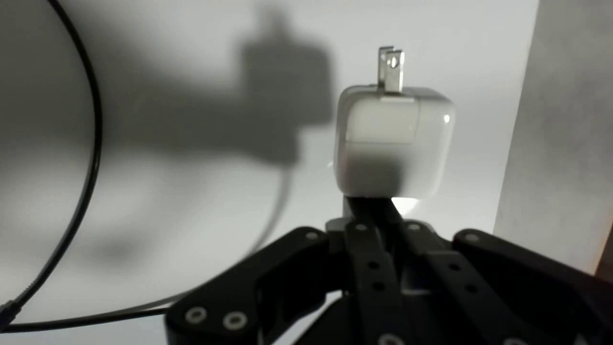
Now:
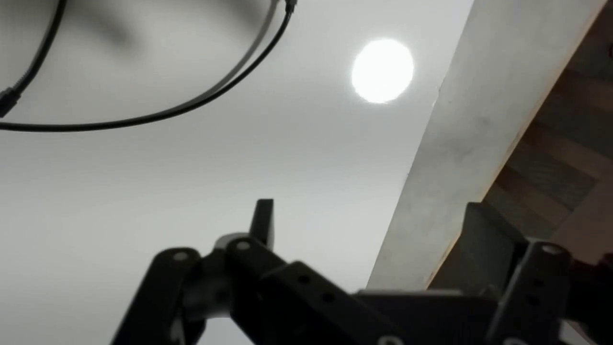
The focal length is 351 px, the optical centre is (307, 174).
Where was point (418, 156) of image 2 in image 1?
hidden
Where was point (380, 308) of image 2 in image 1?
on the gripper
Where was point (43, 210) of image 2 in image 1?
out of view
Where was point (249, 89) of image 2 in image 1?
hidden
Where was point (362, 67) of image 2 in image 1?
hidden
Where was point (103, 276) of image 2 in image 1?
out of view
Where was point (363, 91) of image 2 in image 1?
hidden
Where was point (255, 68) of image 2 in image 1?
hidden
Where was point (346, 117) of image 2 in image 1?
hidden
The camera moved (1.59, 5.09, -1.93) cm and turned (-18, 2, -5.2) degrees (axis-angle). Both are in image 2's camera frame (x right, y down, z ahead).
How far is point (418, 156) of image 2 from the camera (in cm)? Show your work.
Same point in image 1: hidden, so can't triangulate
Depth by eye: about 34.1 cm
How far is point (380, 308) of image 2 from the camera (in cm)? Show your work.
Same point in image 1: it moves with the camera, so can't triangulate
Depth by eye: about 8.9 cm
